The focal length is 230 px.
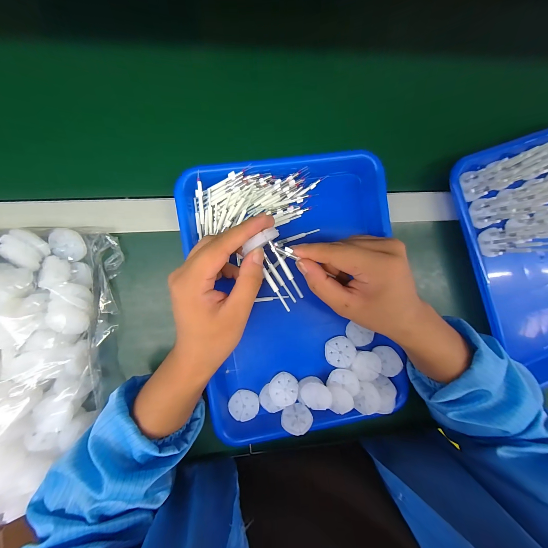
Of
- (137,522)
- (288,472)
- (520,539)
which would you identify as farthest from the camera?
(288,472)

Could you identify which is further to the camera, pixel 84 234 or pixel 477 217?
pixel 477 217

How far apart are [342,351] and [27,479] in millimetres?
373

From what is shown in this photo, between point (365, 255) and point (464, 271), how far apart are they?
0.25 metres

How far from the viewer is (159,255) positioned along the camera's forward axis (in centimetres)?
31.0

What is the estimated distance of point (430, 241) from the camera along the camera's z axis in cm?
32.7

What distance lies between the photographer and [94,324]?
272mm

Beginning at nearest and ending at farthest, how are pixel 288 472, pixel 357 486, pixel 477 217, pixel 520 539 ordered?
pixel 520 539
pixel 357 486
pixel 288 472
pixel 477 217

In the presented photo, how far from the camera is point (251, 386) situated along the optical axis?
0.31 meters

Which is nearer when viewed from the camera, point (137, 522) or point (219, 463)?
point (137, 522)

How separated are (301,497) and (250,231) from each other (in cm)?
29.2

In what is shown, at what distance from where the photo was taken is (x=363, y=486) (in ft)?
0.83

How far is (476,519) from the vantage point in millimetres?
206

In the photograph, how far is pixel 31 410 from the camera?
246mm

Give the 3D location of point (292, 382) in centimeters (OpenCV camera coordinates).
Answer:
(2.4, 13.8, 30.0)

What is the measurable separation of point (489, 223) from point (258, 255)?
1.057ft

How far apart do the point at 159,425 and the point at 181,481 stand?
107mm

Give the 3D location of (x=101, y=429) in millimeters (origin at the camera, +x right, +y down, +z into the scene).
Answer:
(-158, 143, 215)

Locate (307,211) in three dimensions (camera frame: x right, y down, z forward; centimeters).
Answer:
(4.2, -7.9, 29.6)

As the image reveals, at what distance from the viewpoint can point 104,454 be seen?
8.22 inches

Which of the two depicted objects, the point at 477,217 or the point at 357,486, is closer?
the point at 357,486

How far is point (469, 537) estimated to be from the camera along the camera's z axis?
198 mm

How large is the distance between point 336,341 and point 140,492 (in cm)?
24.6
